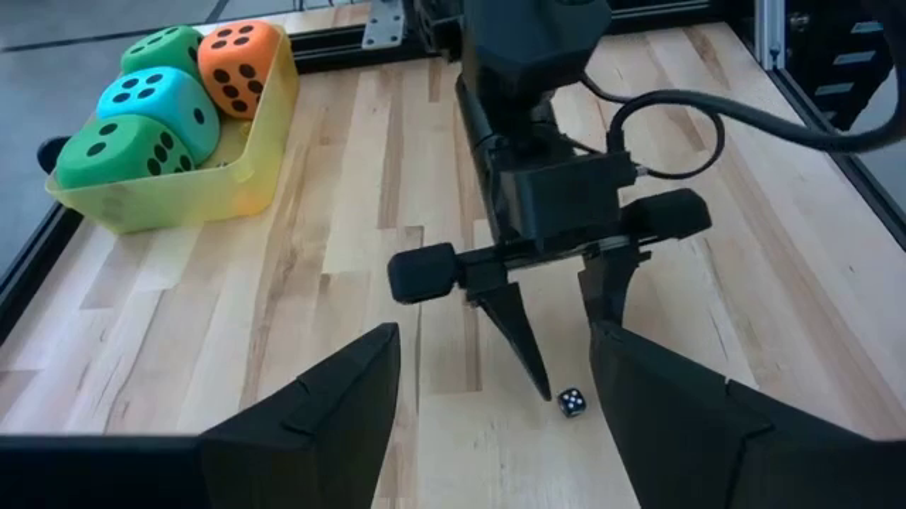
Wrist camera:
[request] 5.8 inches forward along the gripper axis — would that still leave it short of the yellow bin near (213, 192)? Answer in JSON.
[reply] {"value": true}
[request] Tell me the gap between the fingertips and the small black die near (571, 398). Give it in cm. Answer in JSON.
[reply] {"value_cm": 20.6}
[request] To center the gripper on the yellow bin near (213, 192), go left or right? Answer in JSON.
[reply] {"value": "left"}
